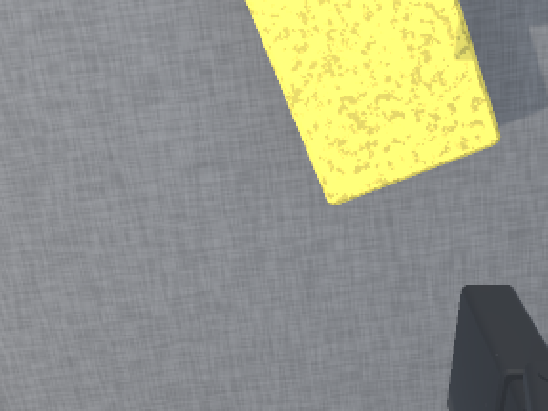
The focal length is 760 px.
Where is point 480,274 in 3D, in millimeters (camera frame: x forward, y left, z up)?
(353, -94, -31)

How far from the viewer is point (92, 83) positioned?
31.2 centimetres

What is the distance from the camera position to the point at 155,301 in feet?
1.156

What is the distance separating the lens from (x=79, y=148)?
323 millimetres

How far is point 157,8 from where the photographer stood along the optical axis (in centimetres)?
30.2

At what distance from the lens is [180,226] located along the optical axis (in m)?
0.338

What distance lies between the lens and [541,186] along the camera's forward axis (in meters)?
0.338

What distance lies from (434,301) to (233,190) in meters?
0.107

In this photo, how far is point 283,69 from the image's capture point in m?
0.278

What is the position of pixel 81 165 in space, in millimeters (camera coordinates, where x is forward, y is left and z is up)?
(326, 83, 17)

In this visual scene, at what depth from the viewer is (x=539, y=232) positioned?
0.346 meters
